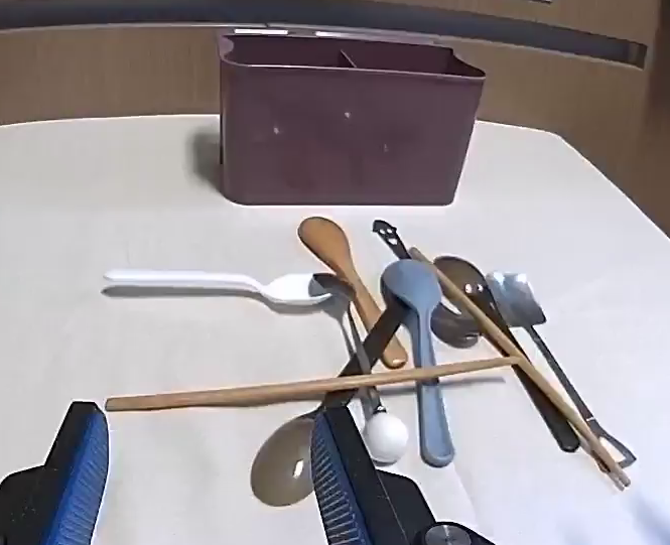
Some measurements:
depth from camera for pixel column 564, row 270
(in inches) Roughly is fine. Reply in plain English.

Along the camera's viewing axis, pixel column 564, row 270 is 17in out.

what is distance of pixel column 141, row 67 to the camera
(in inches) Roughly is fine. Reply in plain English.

In camera coordinates, pixel column 141, row 67 has a depth of 20in.

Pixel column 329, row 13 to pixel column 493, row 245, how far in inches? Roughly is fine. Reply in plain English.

Going straight from pixel column 329, row 13 to pixel column 493, row 245 covers 10in.

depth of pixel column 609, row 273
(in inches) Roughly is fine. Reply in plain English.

Seen from the camera, pixel column 609, row 273 lies at a depth of 17in.

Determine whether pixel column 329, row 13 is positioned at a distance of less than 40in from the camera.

yes

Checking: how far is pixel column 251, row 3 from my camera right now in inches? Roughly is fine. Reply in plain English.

From the lens, pixel column 251, row 3 is about 20in away.

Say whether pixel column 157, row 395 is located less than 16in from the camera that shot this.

yes

